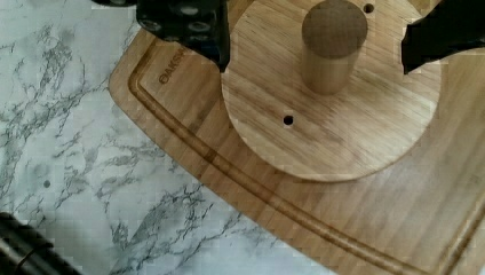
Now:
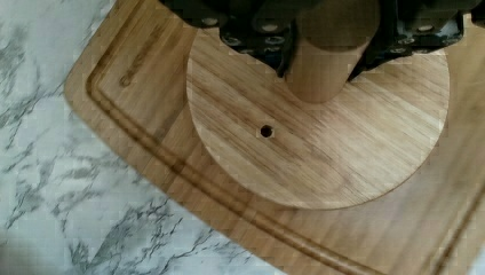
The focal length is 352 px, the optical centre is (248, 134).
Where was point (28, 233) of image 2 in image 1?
[74, 214]
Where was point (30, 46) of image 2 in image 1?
[77, 45]
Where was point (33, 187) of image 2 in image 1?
[79, 172]
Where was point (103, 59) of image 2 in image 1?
[143, 59]
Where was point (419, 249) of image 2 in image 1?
[435, 238]
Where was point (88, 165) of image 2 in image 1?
[129, 153]
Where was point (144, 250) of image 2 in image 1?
[178, 231]
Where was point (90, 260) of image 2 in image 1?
[129, 239]
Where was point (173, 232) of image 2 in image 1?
[204, 215]
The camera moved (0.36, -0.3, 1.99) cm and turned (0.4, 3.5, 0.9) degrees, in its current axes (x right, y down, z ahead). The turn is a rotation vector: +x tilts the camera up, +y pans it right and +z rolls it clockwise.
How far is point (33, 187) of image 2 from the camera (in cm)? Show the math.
Same point in image 1: (79, 172)
Lens distortion: small
With the camera's turn undone = (79, 172) rotated by (-0.4, -3.5, -0.9) degrees = (52, 179)
Shift in x = 52 - 33 = 19 px
Pixels from centre = 52 - 248 = -196 px
Depth = (focal length * move right - pixels from centre * move ahead) / shift = (352 * 0.36 - (-196) * 1.99) / 19 = (126.72 - (-390.04)) / 19 = 516.76 / 19 = 27.2 cm
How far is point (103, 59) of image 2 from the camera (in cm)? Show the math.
Same point in image 1: (143, 59)
Lens distortion: small
With the camera's turn undone = (143, 59) rotated by (-0.4, -3.5, -0.9) degrees = (118, 62)
Shift in x = 118 - 103 = 15 px
Pixels from centre = 118 - 248 = -130 px
Depth = (focal length * move right - pixels from centre * move ahead) / shift = (352 * 0.36 - (-130) * 1.99) / 15 = (126.72 - (-258.7)) / 15 = 385.42 / 15 = 25.7 cm
